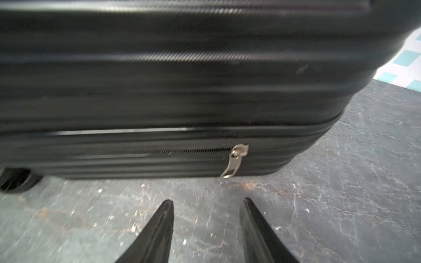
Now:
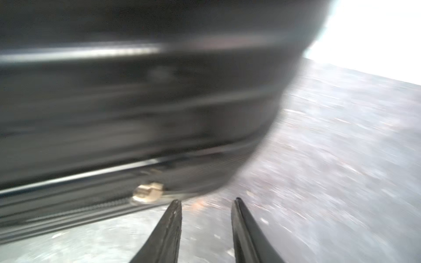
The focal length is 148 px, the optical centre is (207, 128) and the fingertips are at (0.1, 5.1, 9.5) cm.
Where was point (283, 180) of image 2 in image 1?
[326, 180]
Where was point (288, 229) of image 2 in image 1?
[330, 221]
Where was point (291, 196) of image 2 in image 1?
[333, 194]
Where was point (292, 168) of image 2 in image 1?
[335, 171]
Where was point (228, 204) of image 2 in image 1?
[274, 190]
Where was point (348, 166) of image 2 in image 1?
[395, 178]
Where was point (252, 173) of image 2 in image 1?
[296, 170]
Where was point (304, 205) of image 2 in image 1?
[346, 204]
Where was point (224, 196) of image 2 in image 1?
[271, 183]
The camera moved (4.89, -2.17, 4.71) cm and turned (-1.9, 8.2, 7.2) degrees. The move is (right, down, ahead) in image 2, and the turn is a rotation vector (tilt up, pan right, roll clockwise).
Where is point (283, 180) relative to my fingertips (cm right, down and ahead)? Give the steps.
In image 1: (326, 180)
Lens distortion: small
With the camera's turn undone = (326, 180) rotated by (1.9, -8.2, -7.2) degrees = (298, 157)
Parallax in y = 157 - 180 = -23 px
Pixels from centre = 157 - 128 = 29 px
Depth = (focal length * move down - pixels from centre * move ahead) / parallax = (148 * (-2.17) - 29 * 4.71) / (-23) = (-321.16 - 136.59) / (-23) = -457.75 / (-23) = 19.9 cm
Right of the camera ~ 10.3 cm
Down from the camera ~ 6.6 cm
From the fingertips = (right, down, depth) - fingertips = (10.3, 6.6, 19.9) - (0.1, 5.1, 9.5) = (10.2, 1.5, 10.4) cm
Is that point where the fingertips would close? no
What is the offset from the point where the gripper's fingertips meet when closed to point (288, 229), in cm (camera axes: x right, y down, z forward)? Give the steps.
In image 1: (330, 221)
Lens distortion: small
With the camera's turn undone = (330, 221) rotated by (1.9, -8.2, -7.2) degrees = (305, 192)
Parallax in y = 192 - 229 = -37 px
Pixels from centre = 192 - 128 = 64 px
Depth = (focal length * move down - pixels from centre * move ahead) / parallax = (148 * (-2.17) - 64 * 4.71) / (-37) = (-321.16 - 301.44) / (-37) = -622.6 / (-37) = 16.8 cm
Right of the camera ~ 9.3 cm
Down from the camera ~ 10.8 cm
From the fingertips = (right, down, depth) - fingertips = (9.3, 10.8, 16.8) - (0.1, 5.1, 9.5) = (9.2, 5.7, 7.3) cm
Is that point where the fingertips would close? no
